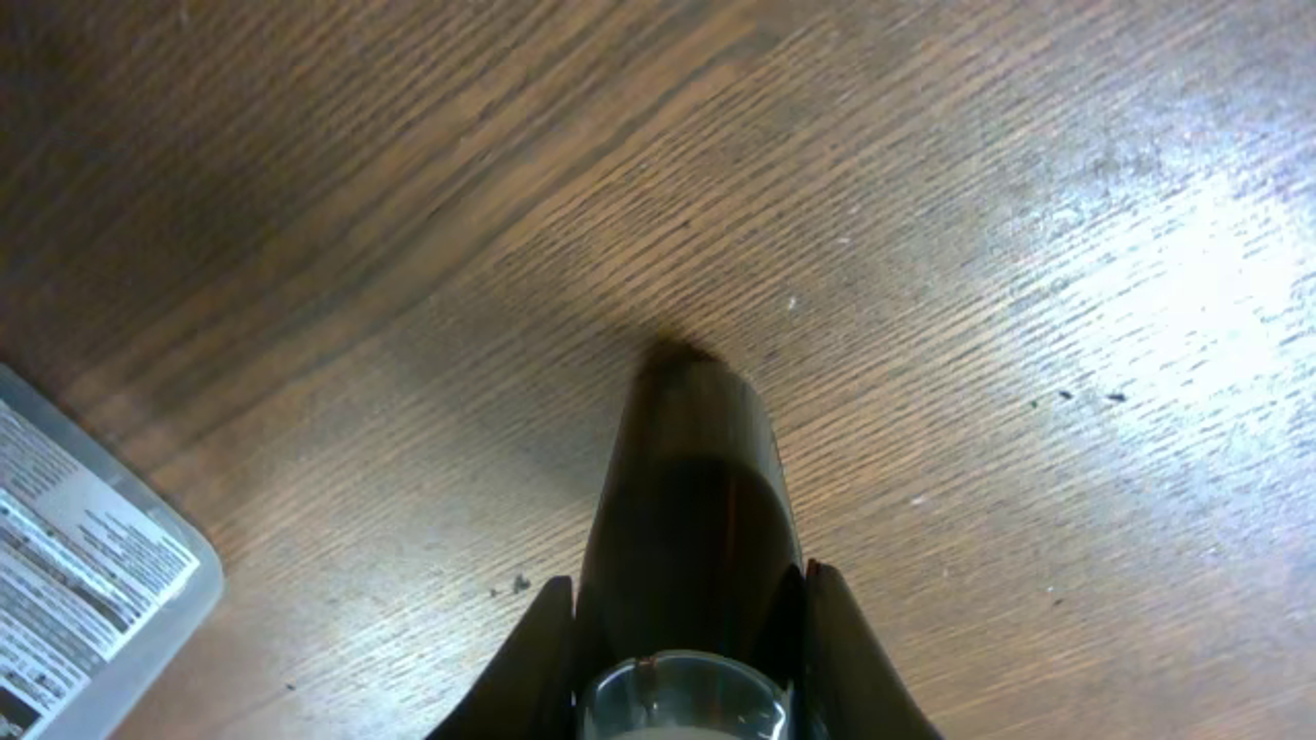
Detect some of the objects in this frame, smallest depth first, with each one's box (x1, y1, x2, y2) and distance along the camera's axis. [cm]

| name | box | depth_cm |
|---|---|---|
| clear plastic container | [580, 652, 790, 740] | 7.1 |
| clear plastic container | [0, 366, 224, 740] | 14.7 |

